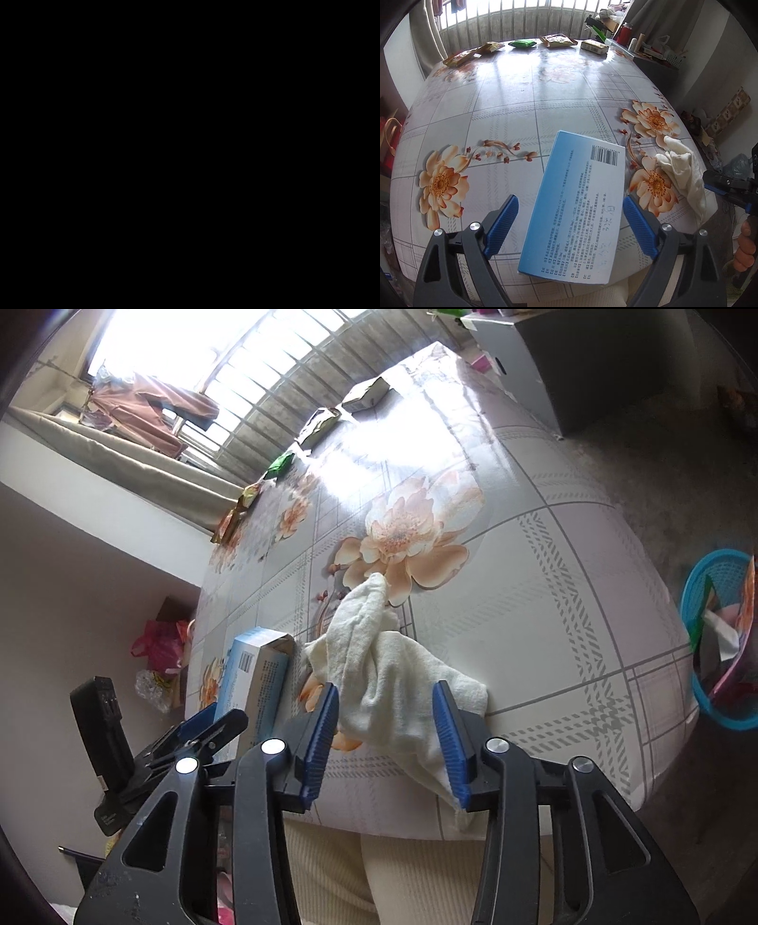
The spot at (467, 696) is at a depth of 127 mm.
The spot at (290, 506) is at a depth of 377 mm.
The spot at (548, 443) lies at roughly 162 mm from the camera.
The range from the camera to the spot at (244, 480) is 2088 mm.
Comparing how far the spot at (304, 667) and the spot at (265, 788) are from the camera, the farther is the spot at (304, 667).
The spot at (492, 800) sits 65 mm from the camera.
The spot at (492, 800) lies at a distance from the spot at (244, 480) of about 2690 mm.
